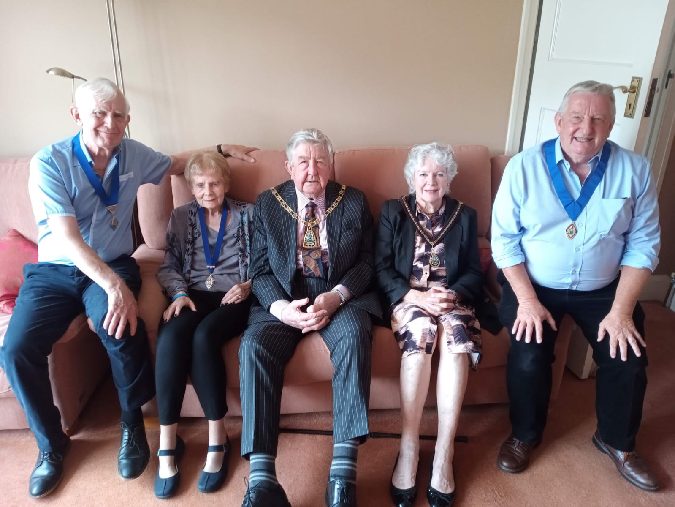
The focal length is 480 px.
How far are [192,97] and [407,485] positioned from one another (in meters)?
1.94

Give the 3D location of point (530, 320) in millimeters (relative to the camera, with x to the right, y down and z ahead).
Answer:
(681, 236, 1682)

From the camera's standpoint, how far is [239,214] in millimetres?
2021

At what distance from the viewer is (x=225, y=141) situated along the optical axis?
243 cm

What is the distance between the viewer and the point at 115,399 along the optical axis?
6.83 ft

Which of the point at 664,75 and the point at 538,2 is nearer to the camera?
the point at 664,75

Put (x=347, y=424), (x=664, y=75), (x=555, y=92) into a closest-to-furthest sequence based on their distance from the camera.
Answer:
1. (x=347, y=424)
2. (x=664, y=75)
3. (x=555, y=92)

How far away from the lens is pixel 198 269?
1981 mm

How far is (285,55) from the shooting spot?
2.31 m

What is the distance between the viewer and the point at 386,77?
243 centimetres

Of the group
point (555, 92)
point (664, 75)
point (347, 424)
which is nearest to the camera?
point (347, 424)

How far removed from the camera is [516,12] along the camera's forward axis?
7.89 ft

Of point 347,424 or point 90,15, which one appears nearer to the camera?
point 347,424

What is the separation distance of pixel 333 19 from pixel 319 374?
166 cm

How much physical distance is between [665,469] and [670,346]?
3.08ft

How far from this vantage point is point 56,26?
2135mm

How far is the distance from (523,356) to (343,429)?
2.25 feet

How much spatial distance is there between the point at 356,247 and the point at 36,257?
1.35 m

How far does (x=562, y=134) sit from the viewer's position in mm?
1672

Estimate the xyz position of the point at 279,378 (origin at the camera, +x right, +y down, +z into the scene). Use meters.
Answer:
(-0.20, 0.43, 1.64)

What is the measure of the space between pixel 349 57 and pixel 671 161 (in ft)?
5.81

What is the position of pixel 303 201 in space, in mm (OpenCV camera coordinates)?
(-138, -209, 1933)

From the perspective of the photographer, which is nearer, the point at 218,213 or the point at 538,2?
the point at 218,213
